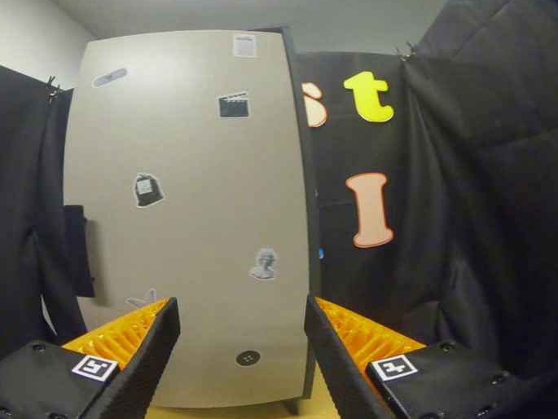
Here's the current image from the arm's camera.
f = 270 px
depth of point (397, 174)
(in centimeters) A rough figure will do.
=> 81
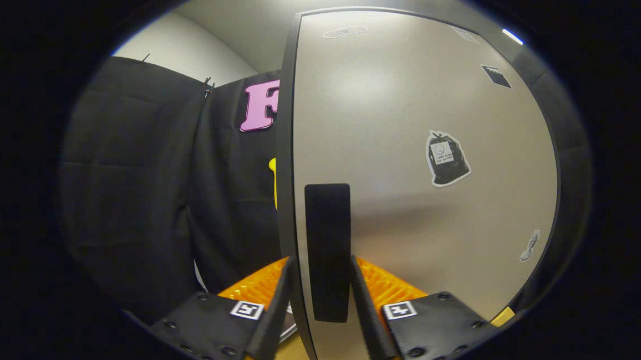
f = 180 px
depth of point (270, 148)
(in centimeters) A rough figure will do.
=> 54
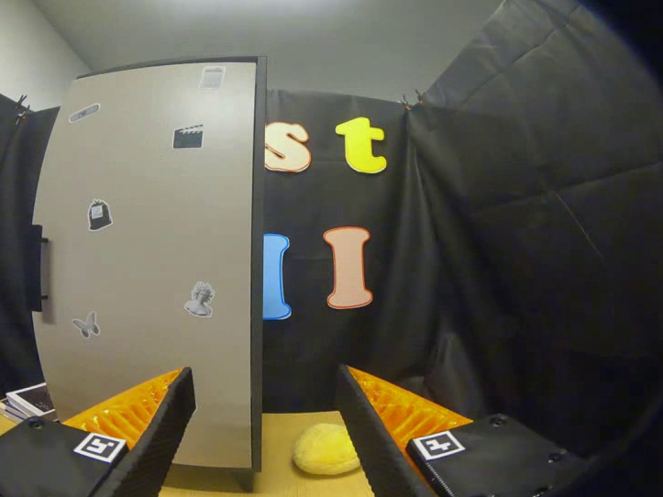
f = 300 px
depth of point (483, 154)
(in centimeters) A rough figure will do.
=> 62
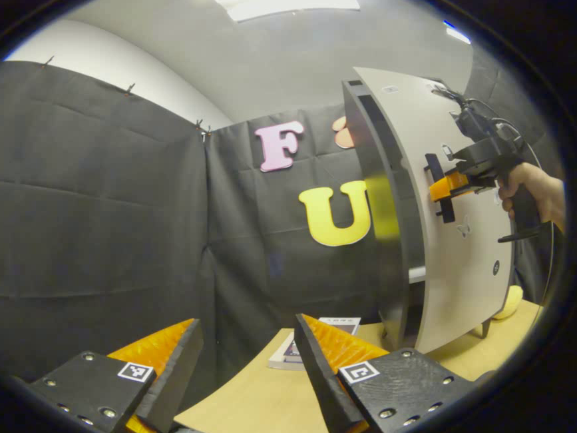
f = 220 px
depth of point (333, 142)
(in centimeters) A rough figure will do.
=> 114
